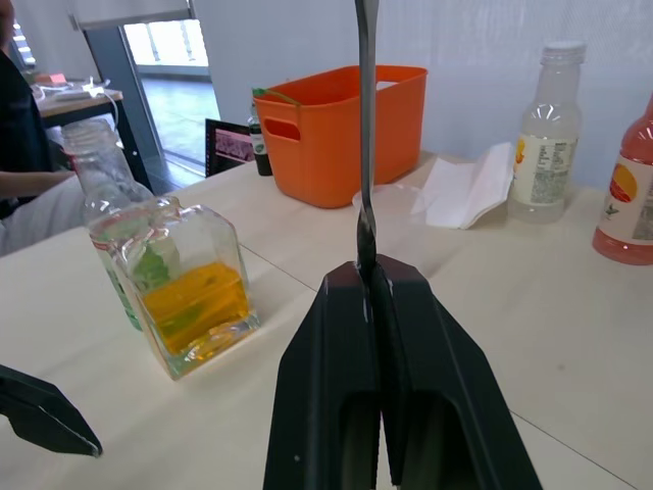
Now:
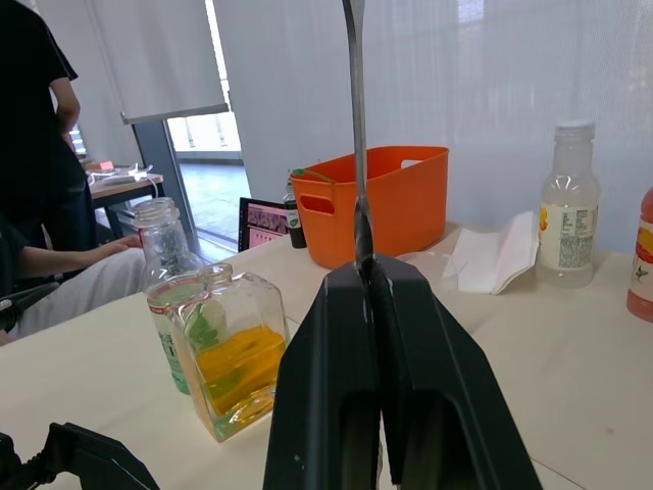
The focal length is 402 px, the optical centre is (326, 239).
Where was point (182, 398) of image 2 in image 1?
[137, 334]
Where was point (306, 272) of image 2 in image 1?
[272, 202]
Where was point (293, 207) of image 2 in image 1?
[258, 131]
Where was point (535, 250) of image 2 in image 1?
[508, 184]
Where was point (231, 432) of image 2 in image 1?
[187, 369]
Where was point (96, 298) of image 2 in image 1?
[54, 225]
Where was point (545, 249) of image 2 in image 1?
[518, 183]
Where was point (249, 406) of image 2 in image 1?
[207, 343]
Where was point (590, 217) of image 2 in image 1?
[568, 151]
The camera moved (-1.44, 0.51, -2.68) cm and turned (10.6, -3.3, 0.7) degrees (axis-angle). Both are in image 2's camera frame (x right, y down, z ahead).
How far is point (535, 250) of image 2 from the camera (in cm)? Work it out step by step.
Match in image 1: (508, 184)
Lens distortion: small
Corrected for the turn = (508, 184) rotated by (-10.6, 3.3, -0.7) degrees = (535, 256)
Shift in y = 256 - 250 = 6 px, too small to triangulate
Estimated depth ≈ 49.2 cm
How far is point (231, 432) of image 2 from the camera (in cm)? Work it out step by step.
Match in image 1: (187, 369)
Lens distortion: small
Corrected for the turn = (187, 369) rotated by (-10.6, 3.3, -0.7) degrees = (204, 456)
Shift in x = 204 - 231 = -27 px
Pixels from centre = 204 - 326 = -122 px
Depth = (focal length × move right - pixels from centre × move ahead) / shift = (402 × (-1.44) - (-122) × (-2.68)) / (-27) = (-578.88 - 326.96) / (-27) = -905.84 / (-27) = 33.5 cm
